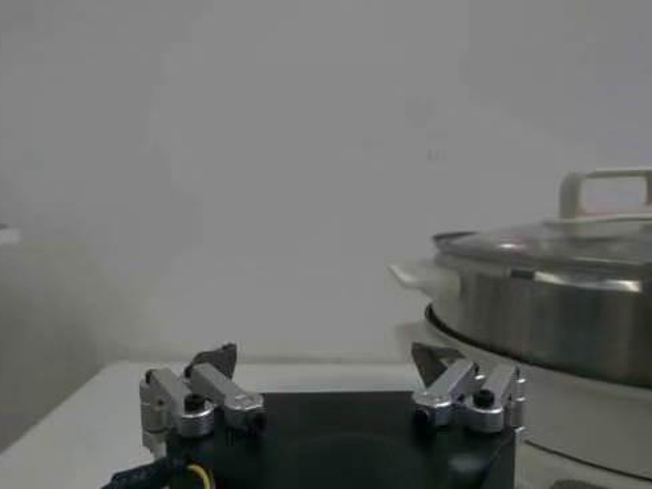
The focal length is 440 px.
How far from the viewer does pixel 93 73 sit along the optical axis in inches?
25.15

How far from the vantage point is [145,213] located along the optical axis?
2.174 ft

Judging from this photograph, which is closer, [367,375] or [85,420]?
[85,420]

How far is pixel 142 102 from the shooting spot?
25.45 inches

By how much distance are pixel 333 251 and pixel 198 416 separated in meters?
0.54

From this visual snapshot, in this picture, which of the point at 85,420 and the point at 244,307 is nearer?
the point at 85,420

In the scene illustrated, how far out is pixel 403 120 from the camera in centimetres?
66.5

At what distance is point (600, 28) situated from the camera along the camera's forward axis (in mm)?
668

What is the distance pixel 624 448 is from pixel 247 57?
0.63 m

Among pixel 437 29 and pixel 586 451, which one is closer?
pixel 586 451

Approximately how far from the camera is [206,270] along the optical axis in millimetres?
675

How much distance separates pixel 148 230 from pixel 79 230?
0.11 metres

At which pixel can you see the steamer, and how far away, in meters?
[578, 326], 0.269 meters

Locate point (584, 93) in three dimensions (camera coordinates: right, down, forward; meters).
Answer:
(0.389, -0.226, 0.675)

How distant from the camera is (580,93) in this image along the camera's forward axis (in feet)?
2.21

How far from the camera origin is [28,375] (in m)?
0.68

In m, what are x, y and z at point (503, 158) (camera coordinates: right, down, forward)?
(0.270, -0.130, 0.677)

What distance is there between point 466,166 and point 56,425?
64.3 cm
